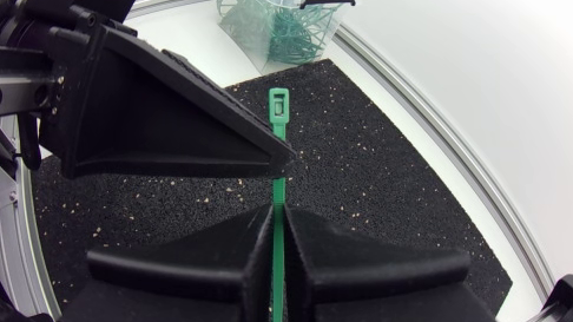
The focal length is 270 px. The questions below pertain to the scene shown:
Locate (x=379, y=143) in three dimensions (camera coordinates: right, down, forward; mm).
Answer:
(155, -28, 431)

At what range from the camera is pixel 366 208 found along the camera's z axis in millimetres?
361

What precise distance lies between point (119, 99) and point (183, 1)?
0.644 metres

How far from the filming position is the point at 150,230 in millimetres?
281

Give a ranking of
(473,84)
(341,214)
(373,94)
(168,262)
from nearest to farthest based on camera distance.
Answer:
(168,262)
(341,214)
(473,84)
(373,94)

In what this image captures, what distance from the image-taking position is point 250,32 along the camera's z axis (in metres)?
0.438

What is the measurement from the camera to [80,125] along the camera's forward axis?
0.227 feet

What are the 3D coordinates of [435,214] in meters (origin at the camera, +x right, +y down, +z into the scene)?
(0.240, 0.090, 0.380)

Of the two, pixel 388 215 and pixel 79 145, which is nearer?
pixel 79 145

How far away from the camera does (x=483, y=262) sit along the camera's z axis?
1.140 feet

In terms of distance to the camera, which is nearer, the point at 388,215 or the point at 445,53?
the point at 388,215

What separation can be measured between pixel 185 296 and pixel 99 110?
0.228 ft

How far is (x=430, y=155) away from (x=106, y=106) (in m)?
0.519

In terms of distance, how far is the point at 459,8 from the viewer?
0.359m

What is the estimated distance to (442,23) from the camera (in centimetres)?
40.3

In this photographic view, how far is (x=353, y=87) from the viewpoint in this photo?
49.6cm

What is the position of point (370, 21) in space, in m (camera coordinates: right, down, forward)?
(0.199, -0.319, 0.541)

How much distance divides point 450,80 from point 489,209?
0.904 ft

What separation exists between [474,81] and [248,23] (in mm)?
443

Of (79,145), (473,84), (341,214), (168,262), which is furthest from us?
(473,84)

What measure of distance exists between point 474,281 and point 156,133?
476 millimetres

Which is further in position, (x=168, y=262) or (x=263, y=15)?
(x=263, y=15)

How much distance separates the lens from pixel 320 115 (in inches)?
17.19
